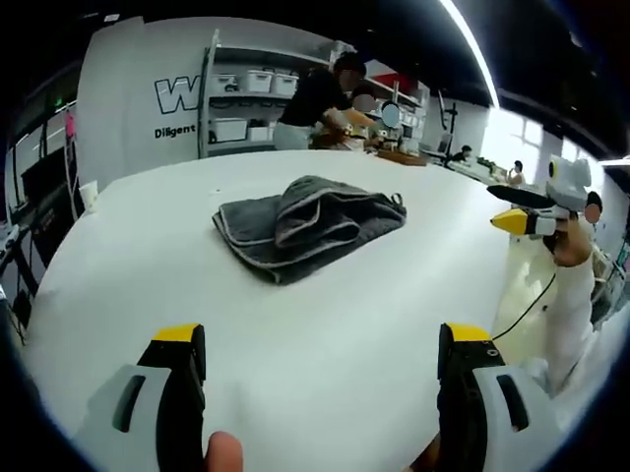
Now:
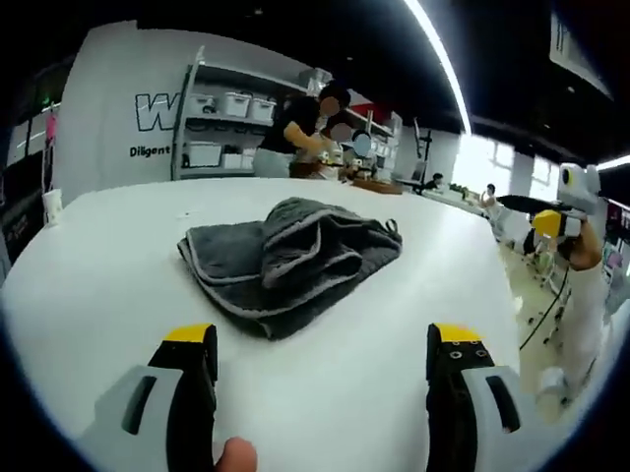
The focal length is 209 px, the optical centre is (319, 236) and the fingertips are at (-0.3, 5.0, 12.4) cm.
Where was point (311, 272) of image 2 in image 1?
[311, 237]
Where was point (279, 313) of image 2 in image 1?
[286, 265]
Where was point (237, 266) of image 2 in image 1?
[259, 232]
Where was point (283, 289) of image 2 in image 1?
[288, 248]
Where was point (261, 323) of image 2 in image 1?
[272, 272]
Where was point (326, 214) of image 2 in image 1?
[327, 192]
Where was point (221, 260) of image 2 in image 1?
[247, 227]
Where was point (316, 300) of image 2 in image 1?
[316, 258]
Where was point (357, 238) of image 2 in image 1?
[360, 210]
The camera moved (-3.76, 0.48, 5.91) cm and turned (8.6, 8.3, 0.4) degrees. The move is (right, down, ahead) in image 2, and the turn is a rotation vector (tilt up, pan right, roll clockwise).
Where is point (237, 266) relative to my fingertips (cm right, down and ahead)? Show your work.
In image 1: (259, 232)
Lens distortion: too large to triangulate
Estimated depth ~ 20.4 cm
Right of the camera ~ -8.5 cm
Down from the camera ~ 3.2 cm
Offset = (right, down, depth) - fingertips = (-8.5, 3.2, 20.4) - (-0.3, 5.0, 12.4) = (-8.2, -1.8, 8.0) cm
If I closed now, would that point be between the fingertips? no
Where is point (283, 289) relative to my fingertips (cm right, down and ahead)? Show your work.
In image 1: (288, 248)
Lens distortion: too large to triangulate
Estimated depth ~ 17.9 cm
Right of the camera ~ -3.2 cm
Down from the camera ~ 4.7 cm
Offset = (right, down, depth) - fingertips = (-3.2, 4.7, 17.9) - (-0.3, 5.0, 12.4) = (-2.9, -0.3, 5.5) cm
If I closed now, would that point be between the fingertips? no
